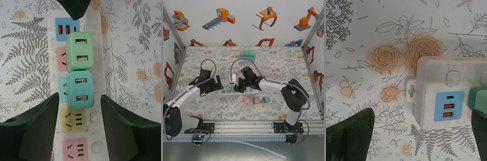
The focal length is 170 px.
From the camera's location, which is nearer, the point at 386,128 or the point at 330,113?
the point at 330,113

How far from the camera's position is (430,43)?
0.623 ft

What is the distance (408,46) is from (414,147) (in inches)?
5.14

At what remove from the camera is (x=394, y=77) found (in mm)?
191

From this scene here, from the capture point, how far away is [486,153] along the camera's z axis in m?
0.104

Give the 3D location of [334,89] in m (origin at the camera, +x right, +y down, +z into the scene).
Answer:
(-0.072, 0.009, 0.180)

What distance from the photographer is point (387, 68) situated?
0.187m

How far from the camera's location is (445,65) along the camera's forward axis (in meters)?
0.168

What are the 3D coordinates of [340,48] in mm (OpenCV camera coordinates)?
(-62, -30, 171)

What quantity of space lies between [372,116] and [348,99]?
52mm

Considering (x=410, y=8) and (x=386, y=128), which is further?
(x=386, y=128)

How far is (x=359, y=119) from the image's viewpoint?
0.118 metres

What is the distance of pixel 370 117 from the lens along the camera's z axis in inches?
5.44

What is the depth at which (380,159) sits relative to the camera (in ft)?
0.707

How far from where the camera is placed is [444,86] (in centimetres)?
17.4

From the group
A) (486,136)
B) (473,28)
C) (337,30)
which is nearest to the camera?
(486,136)

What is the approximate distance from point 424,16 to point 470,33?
0.060m

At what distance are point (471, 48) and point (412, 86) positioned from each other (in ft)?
0.278

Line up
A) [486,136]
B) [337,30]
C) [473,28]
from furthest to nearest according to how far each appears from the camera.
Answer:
[473,28]
[337,30]
[486,136]

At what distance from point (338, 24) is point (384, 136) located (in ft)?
0.434

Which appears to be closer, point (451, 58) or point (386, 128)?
point (451, 58)

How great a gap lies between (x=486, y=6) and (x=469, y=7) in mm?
21

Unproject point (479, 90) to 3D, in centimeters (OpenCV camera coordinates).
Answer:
(7.8, 1.1, 17.7)
